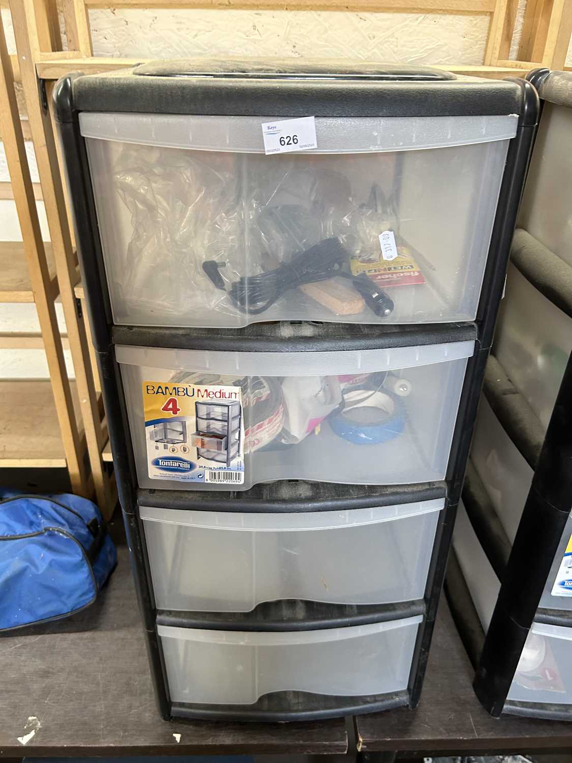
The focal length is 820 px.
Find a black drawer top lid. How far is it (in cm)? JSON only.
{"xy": [288, 92], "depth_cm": 73.7}
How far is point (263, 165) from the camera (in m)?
0.788
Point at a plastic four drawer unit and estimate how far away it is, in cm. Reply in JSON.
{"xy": [293, 358], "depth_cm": 85.0}
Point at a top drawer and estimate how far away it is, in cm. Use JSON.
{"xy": [291, 207], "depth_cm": 81.2}
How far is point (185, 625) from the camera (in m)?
1.023
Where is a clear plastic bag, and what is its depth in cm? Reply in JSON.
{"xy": [235, 222], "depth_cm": 81.5}
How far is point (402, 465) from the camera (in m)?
0.958
